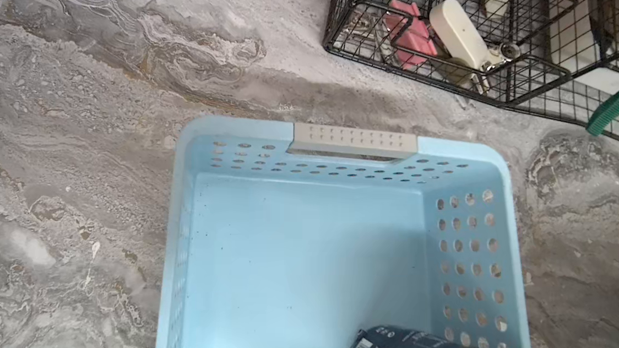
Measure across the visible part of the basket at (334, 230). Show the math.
Actual size: about 21.0 cm
Opposite edges: (161, 294), (527, 325)
Size in the image = sqrt((527 - 161)^2 + (325 - 294)^2) = 367 px
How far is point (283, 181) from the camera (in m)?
0.29
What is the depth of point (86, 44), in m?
0.28
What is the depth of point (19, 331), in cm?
23.7
